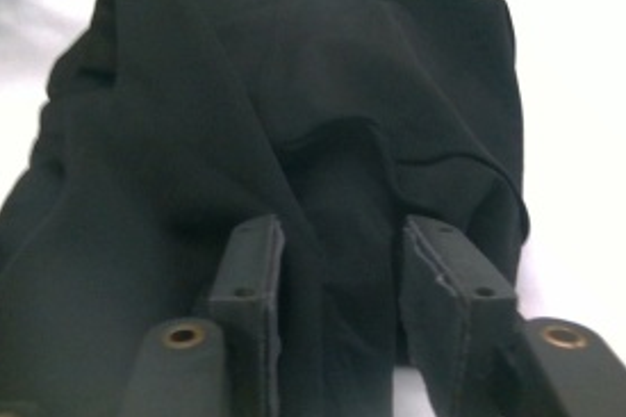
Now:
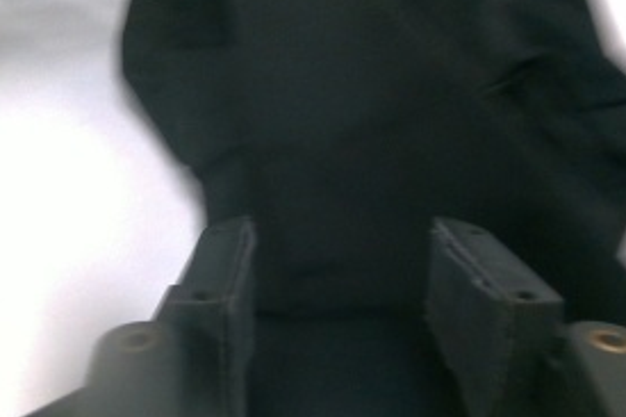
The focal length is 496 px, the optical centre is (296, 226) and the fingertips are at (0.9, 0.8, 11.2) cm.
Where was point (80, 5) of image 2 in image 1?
[17, 34]
